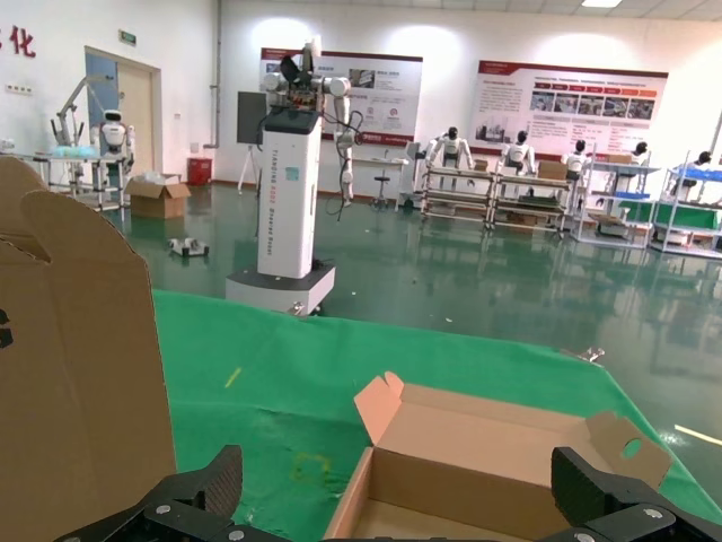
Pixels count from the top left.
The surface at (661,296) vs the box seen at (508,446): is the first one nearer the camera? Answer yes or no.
No
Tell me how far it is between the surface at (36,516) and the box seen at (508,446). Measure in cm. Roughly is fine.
~43 cm
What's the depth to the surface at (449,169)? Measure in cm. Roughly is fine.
~617 cm
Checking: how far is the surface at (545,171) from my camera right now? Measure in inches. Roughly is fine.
~232 in
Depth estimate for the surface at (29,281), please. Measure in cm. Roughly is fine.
~22 cm
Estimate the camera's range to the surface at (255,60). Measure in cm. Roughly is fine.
~646 cm
